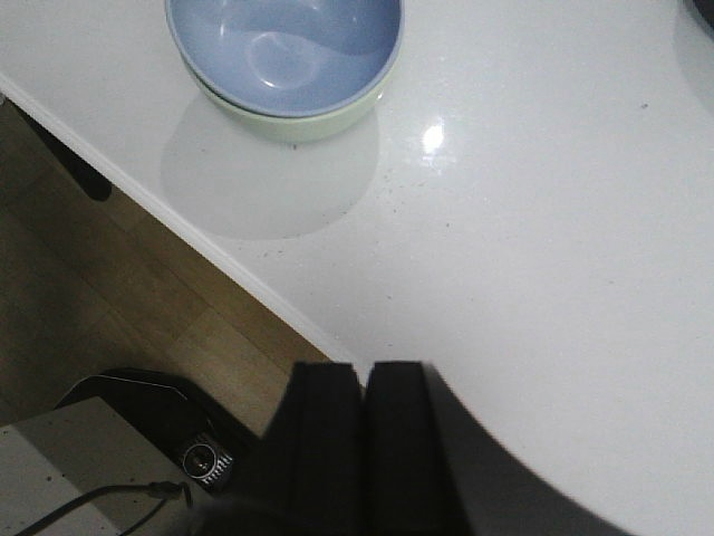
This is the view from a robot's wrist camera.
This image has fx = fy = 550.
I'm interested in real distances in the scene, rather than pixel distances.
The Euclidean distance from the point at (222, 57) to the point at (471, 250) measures 7.9 inches.
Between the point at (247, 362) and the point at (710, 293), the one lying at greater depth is the point at (247, 362).
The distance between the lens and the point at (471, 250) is 13.6 inches.
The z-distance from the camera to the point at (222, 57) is 13.9 inches.
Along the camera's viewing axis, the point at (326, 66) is 14.6 inches out.
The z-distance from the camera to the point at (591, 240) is 13.8 inches.
